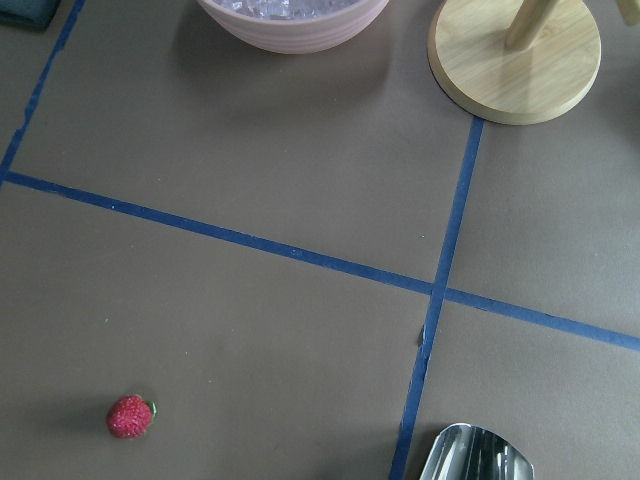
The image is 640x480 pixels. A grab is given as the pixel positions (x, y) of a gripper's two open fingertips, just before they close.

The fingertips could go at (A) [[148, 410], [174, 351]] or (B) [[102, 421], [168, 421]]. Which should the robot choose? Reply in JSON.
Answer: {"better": "B", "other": "finger_hits_object"}

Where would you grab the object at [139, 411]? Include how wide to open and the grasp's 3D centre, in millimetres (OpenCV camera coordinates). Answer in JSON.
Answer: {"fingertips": [[128, 381], [143, 448]], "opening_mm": 51, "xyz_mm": [-143, 135, 355]}

